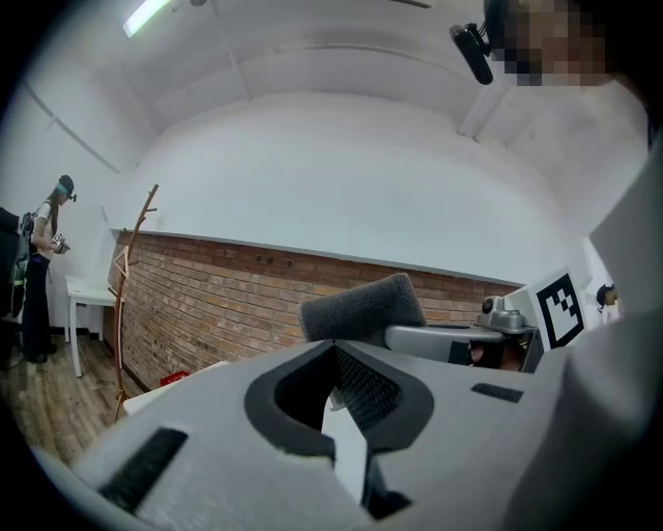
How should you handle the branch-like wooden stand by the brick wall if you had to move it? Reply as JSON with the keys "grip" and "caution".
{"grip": "Hold the main upright pole firmly rather than one of the thin side pegs", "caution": "Keep it upright and move slowly, as it is tall and thin and could tip over"}
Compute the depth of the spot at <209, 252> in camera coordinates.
0.890 metres
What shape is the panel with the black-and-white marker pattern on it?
Roughly square, with flat sides
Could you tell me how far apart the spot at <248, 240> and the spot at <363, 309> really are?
0.766 metres
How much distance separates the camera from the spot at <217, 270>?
0.860 metres
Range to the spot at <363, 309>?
0.143 metres
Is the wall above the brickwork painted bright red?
No, the wall above the bricks is white.
